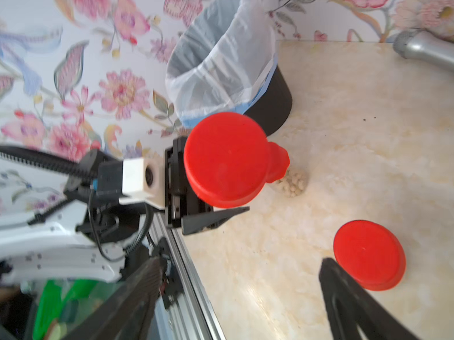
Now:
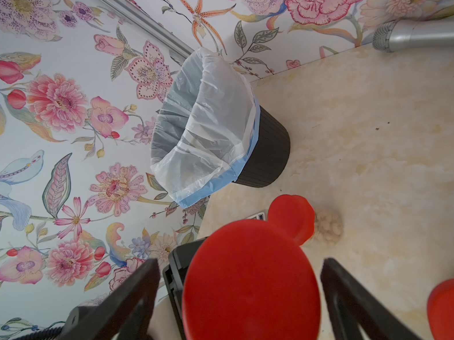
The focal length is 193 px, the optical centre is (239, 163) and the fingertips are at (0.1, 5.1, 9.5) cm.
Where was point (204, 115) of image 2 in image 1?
[228, 48]
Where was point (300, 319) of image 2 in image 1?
[251, 172]
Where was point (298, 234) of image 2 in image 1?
[271, 172]
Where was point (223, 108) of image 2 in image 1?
[246, 50]
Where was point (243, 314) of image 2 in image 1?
[221, 158]
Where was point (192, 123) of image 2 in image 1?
[216, 53]
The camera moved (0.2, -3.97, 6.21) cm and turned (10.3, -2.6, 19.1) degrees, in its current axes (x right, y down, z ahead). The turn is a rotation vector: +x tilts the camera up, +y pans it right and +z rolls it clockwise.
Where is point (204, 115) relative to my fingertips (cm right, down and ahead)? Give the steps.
Match in image 1: (228, 48)
Lens distortion: small, but non-square pixels can throw off triangulation
Depth ≈ 29.8 cm
Right of the camera ≈ -5.5 cm
Down from the camera ≈ -6.9 cm
From the fingertips = (right, down, depth) − fingertips = (-5.5, -6.9, 29.8) − (0.1, 5.1, 9.5) = (-5.6, -12.0, 20.3) cm
Between the fingers? no
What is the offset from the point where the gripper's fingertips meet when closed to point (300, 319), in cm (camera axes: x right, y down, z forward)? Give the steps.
Match in image 1: (251, 172)
Lens distortion: small, but non-square pixels can throw off triangulation
Depth ≈ 8.1 cm
Right of the camera ≈ 2.6 cm
Down from the camera ≈ 6.1 cm
From the fingertips = (right, down, depth) − fingertips = (2.6, 6.1, 8.1) − (0.1, 5.1, 9.5) = (2.5, 1.0, -1.4) cm
Between the fingers? maybe
